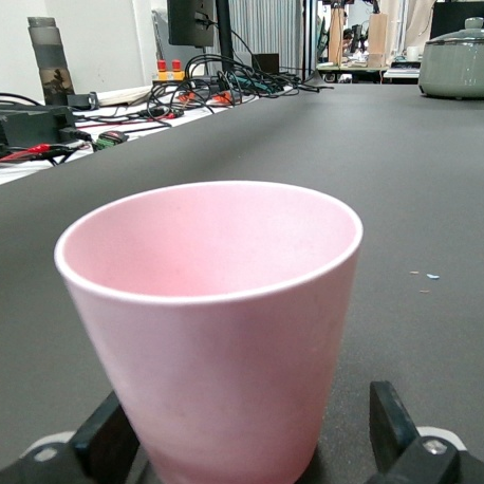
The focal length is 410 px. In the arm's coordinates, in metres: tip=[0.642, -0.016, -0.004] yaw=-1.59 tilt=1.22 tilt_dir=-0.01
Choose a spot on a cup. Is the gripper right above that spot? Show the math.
Cup: at (217, 338)
Spot straight below the gripper: (257, 412)
Offset right in the image ≈ 0.000 m
Offset up in the image ≈ -0.058 m, after correcting for the viewing angle (in raw pixels, the point is above the landing spot)
Image right, in the arm's axes = (cos(yaw), sin(yaw)) = (cos(-1.59), sin(-1.59)) = (-0.019, -1.000)
Image up, in the arm's axes = (-sin(yaw), cos(yaw)) = (1.000, -0.019)
Move = offset right × image right + offset up × image up = 0.000 × (-0.019, -1.000) + (-0.058) × (1.000, -0.019) = (-0.058, 0.001) m
New position = tip + move = (0.642, -0.016) + (-0.058, 0.001) = (0.584, -0.015) m
Distance to move = √((-0.058)² + 0.001²) = 0.058 m
Lined up (within 0.02 m)? 0.058 ≥ 0.02, so no
